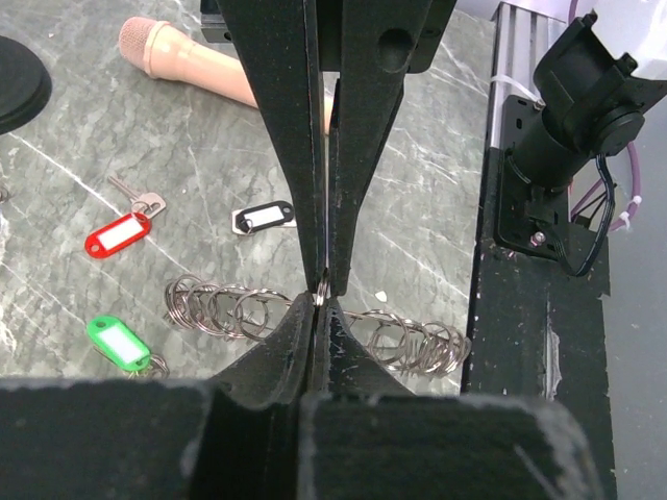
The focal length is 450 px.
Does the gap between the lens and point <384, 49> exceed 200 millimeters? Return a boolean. False
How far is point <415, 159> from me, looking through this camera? Around 436 millimeters.
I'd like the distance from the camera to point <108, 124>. Around 389 millimeters.
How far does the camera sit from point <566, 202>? Around 434 millimeters.
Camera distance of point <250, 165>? Around 396 millimeters.
